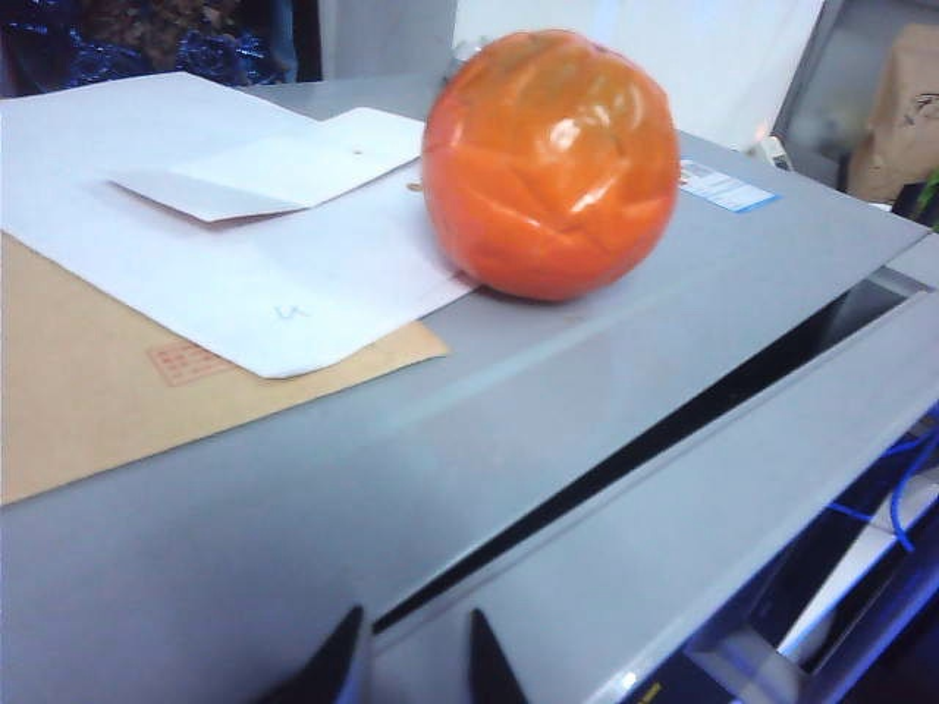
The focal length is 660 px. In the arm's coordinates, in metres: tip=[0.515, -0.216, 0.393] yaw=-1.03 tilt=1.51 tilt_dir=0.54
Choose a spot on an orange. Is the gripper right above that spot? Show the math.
Orange: pixel (552, 162)
Where the gripper would land: (411, 690)
Offset right in the image ≈ 0.022 m
Offset up in the image ≈ 0.106 m
Image right, in the arm's axes = (cos(yaw), sin(yaw)) = (cos(-1.03), sin(-1.03)) = (0.515, -0.857)
Image up, in the arm's axes = (-sin(yaw), cos(yaw)) = (0.857, 0.515)
Move = offset right × image right + offset up × image up = 0.022 × (0.515, -0.857) + 0.106 × (0.857, 0.515) = (0.102, 0.036) m
Goal = tip + move = (0.515, -0.216) + (0.102, 0.036) = (0.617, -0.180) m
Length of the move = √(0.102² + 0.036²) = 0.108 m
Lined up (within 0.02 m)? 0.108 ≥ 0.02, so no
